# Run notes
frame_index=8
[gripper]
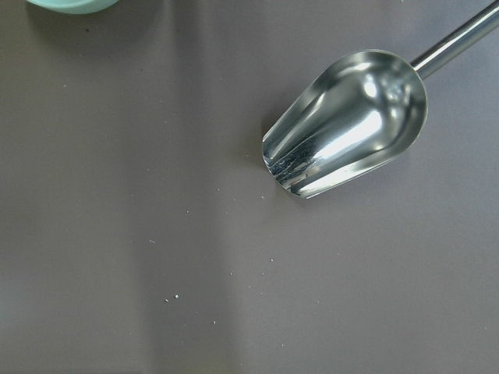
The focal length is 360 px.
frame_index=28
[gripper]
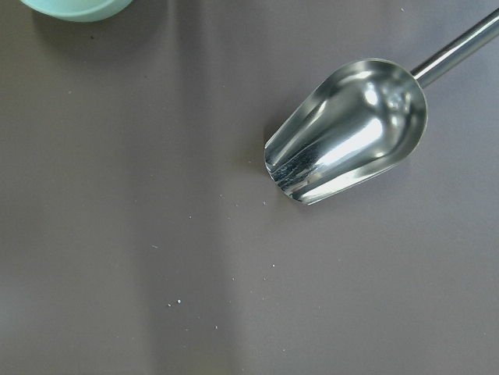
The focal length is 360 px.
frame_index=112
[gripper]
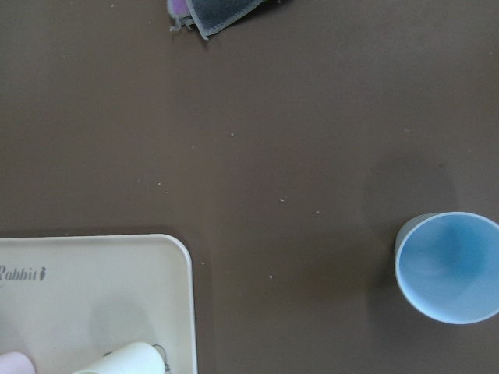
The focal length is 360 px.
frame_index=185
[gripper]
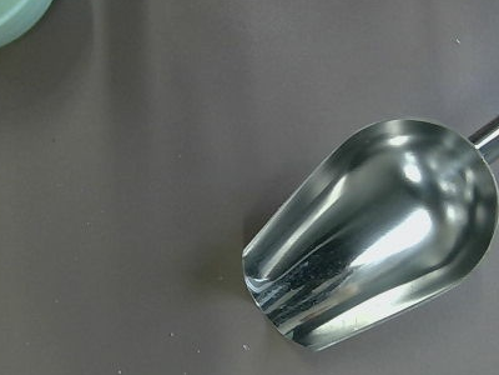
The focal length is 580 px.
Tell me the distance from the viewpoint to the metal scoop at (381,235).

about 31.5 cm

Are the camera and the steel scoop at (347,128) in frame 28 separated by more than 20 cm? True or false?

true

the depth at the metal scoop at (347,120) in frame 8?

about 31.9 cm

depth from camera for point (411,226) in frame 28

about 35.0 cm

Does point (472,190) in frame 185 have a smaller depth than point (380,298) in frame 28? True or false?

true

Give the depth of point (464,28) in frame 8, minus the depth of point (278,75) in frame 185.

-6.9 cm

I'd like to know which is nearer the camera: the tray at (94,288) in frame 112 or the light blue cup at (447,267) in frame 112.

the light blue cup

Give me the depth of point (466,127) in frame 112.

about 31.4 cm

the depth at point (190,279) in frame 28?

about 36.2 cm

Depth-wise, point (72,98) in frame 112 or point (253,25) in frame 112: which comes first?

point (253,25) in frame 112

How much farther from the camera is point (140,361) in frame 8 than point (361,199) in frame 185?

4.9 cm

